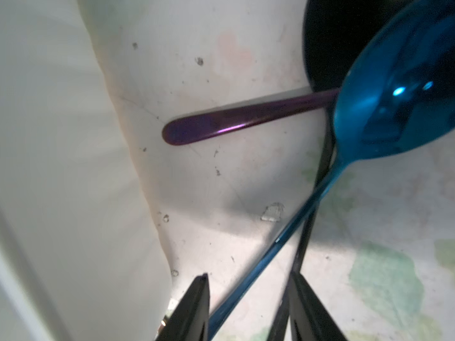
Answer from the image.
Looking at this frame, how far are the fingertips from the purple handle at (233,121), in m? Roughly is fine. 0.07 m
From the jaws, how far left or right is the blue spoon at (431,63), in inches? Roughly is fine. right by 2 in
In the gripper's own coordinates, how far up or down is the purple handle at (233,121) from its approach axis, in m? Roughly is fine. up by 0.06 m
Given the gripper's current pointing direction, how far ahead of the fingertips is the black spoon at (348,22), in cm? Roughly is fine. 3 cm
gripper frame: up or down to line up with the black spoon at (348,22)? up
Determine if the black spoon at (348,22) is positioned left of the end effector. no
